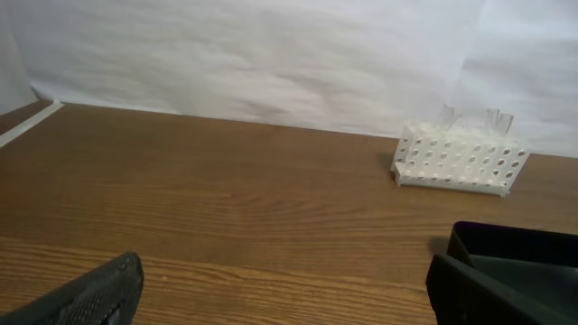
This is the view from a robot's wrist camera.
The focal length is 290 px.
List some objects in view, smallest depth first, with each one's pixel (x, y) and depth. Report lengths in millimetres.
white test tube rack: [444, 153], 432 mm
clear test tube: [492, 116], 595 mm

